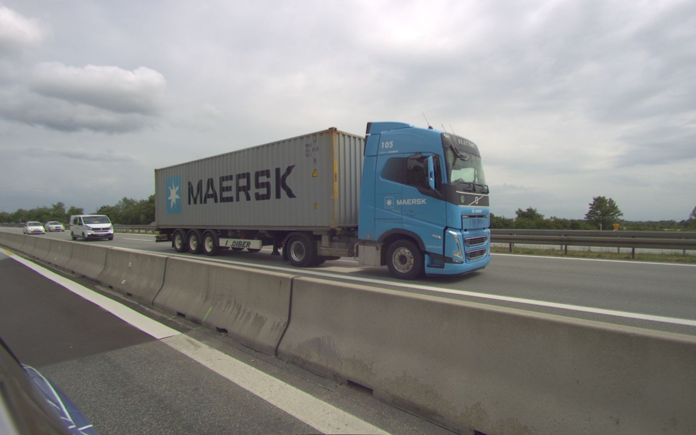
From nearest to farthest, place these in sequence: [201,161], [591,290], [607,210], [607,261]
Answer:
1. [591,290]
2. [607,261]
3. [201,161]
4. [607,210]

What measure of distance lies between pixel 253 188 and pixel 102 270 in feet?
17.3

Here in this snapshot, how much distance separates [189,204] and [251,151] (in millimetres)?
5063

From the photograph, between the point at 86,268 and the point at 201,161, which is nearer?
the point at 86,268

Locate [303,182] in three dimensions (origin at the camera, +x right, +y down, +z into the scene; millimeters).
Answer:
(-1286, -1061, 11865)

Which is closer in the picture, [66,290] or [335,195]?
[66,290]

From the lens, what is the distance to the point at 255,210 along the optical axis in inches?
496

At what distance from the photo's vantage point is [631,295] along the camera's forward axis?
22.2ft

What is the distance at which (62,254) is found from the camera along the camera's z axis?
1177 cm

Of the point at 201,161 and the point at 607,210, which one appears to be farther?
the point at 607,210

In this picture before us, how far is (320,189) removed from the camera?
10528 millimetres

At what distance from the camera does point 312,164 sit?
12196mm

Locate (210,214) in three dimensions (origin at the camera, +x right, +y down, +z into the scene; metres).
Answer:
(-5.35, -0.07, 14.62)

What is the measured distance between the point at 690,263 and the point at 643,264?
1.53 metres

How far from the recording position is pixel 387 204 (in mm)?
9138

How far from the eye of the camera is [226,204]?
1383cm

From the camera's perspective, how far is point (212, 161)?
14554mm

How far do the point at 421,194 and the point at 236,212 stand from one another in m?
6.96

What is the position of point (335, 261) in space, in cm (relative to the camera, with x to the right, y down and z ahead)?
(-19, 123, 1016)

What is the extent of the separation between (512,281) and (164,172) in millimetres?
15939

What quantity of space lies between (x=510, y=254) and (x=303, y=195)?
855 cm

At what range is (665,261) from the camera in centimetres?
1139

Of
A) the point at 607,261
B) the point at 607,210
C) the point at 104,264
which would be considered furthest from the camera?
the point at 607,210
